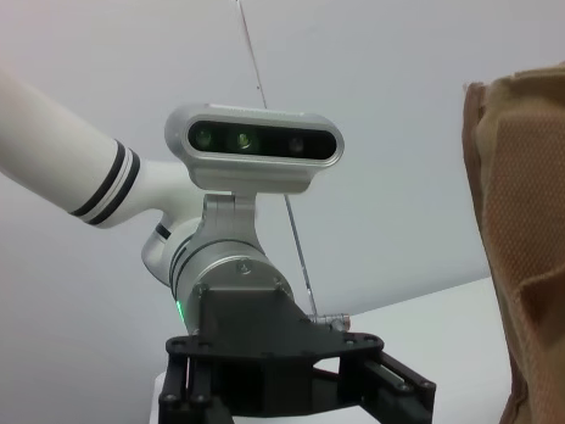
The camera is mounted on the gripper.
pixel [14, 166] camera depth: 45.6 cm
pixel [52, 193] distance from viewpoint: 46.7 cm
pixel [445, 389] camera range: 56.8 cm
pixel [82, 402] depth value: 82.5 cm
pixel [342, 53] camera depth: 83.3 cm
measured distance pixel [82, 402] to pixel [445, 389]: 43.6 cm
